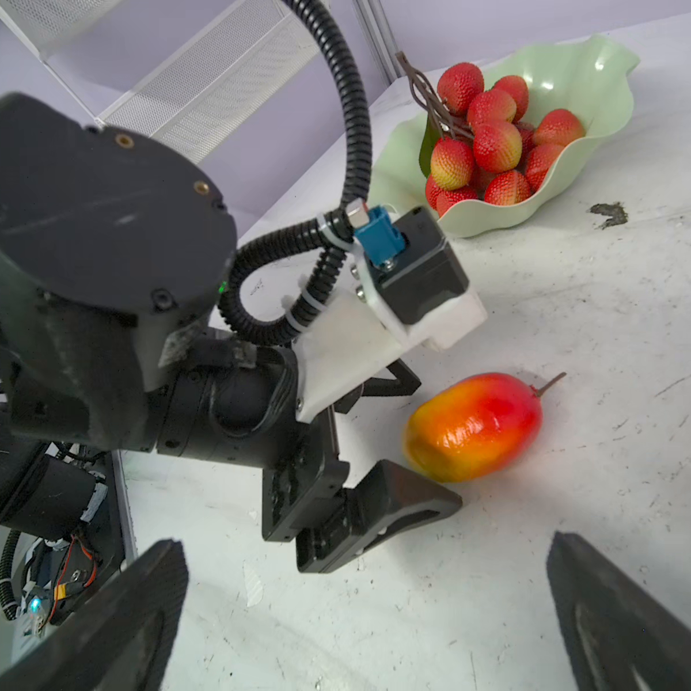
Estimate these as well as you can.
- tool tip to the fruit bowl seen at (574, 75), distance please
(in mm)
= 405
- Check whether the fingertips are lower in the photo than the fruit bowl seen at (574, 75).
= yes
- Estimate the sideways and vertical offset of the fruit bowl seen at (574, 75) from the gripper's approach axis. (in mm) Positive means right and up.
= (190, 123)
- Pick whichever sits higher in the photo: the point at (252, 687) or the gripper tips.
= the gripper tips
